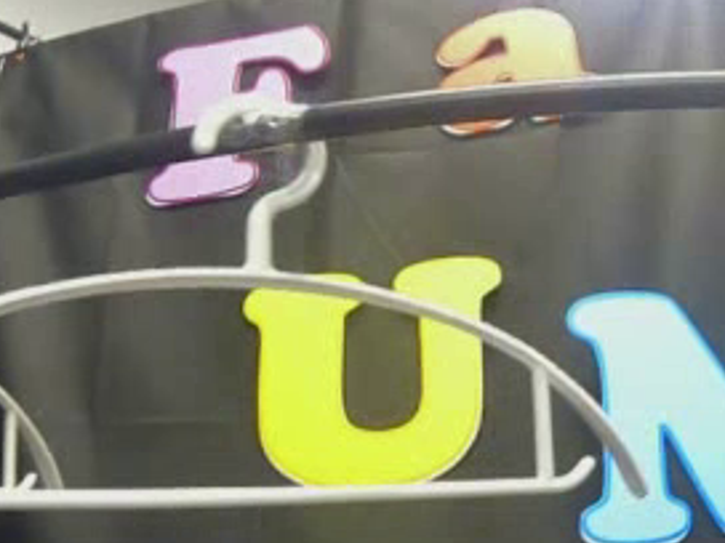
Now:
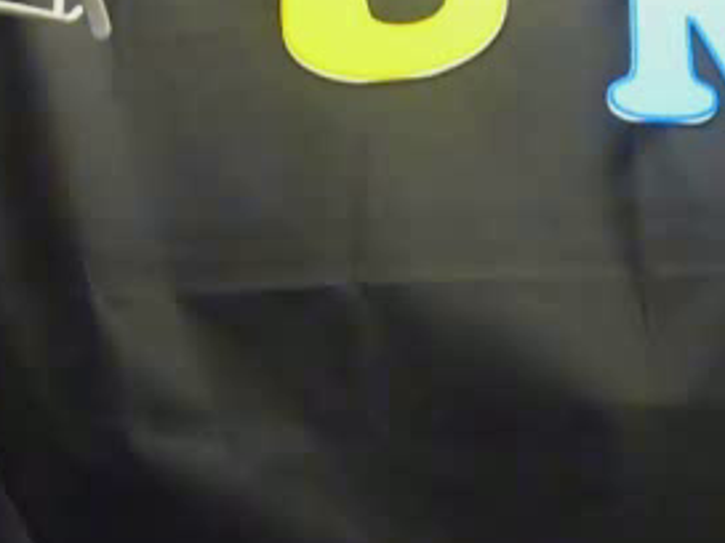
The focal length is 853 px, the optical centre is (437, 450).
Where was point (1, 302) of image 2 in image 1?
out of view
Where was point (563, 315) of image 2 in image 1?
out of view
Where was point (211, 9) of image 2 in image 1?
[190, 394]
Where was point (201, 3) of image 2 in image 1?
[180, 387]
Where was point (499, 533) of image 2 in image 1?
out of view
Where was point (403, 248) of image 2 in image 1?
out of view
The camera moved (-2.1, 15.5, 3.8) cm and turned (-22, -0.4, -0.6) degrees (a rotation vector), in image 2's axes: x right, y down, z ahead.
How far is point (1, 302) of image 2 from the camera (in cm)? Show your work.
In image 1: out of view, so can't triangulate
Depth ≈ 100.2 cm
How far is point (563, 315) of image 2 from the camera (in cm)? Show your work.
In image 1: out of view, so can't triangulate
Depth ≈ 84.1 cm
